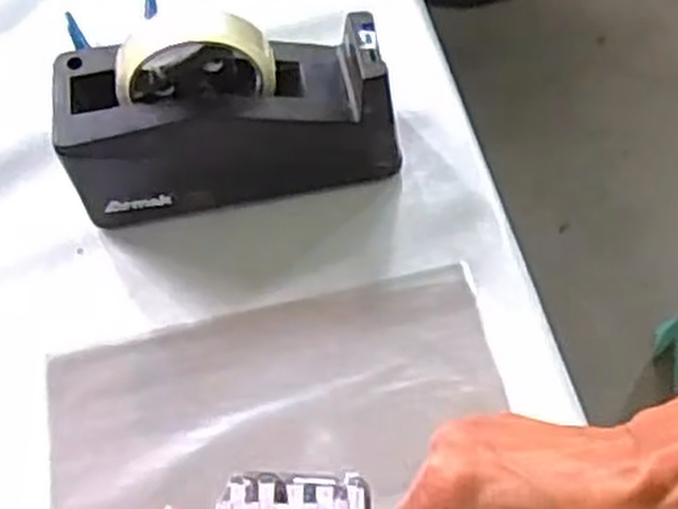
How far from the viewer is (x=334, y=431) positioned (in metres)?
0.498

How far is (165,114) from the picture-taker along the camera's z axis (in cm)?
51.2

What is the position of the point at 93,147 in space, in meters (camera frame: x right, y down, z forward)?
(-0.141, -0.062, 0.504)

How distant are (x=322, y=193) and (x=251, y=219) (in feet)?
0.162

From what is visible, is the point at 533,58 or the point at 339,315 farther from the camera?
the point at 533,58

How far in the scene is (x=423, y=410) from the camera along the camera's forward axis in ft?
1.638

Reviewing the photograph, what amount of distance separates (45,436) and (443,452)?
261 mm

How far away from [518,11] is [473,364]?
1.438m

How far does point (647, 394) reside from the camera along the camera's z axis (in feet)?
4.352

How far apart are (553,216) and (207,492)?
1.165 metres

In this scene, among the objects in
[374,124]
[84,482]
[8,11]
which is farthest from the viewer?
[8,11]

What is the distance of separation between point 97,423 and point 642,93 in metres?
1.423

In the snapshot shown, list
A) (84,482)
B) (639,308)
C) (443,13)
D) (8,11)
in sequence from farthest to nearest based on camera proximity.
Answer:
1. (443,13)
2. (639,308)
3. (8,11)
4. (84,482)

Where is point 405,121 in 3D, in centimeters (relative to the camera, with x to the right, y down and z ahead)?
(4.5, -9.2, 61.1)

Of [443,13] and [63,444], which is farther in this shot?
[443,13]

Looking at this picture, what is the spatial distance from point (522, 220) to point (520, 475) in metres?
1.271

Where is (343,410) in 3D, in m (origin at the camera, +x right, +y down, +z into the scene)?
(0.002, 0.086, 0.504)

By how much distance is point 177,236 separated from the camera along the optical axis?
575 mm

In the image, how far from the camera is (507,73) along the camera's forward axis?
1723 mm

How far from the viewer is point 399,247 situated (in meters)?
0.550

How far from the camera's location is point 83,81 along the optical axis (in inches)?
20.70

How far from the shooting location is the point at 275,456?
0.494m
